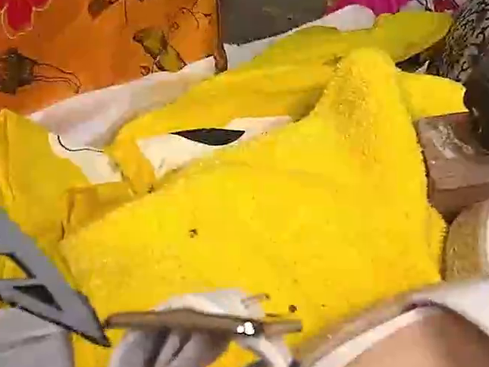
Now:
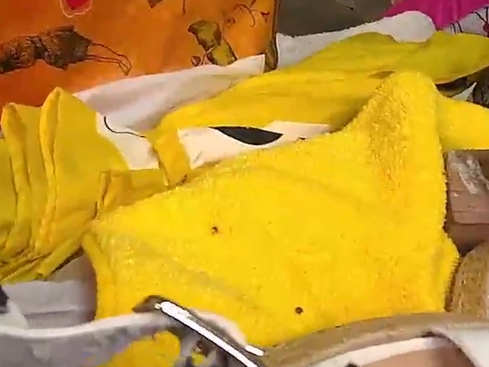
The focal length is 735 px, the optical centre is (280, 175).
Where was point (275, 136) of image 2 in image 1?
[237, 134]
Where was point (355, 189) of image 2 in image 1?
[330, 172]
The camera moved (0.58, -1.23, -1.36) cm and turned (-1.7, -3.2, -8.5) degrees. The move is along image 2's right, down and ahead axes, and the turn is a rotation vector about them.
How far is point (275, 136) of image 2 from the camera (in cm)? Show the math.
In image 1: (237, 134)
Lens distortion: small
With the camera's turn undone = (237, 134) rotated by (1.7, 3.2, 8.5) degrees = (286, 109)
Shift in y = 109 − 136 = -27 px
Pixels from centre = 109 − 175 = -66 px
Depth = (focal length × move down − pixels from centre × move ahead) / shift = (735 × (-1.23) − (-66) × (-1.36)) / (-27) = (-904.05 − 89.76) / (-27) = -993.81 / (-27) = 36.8 cm
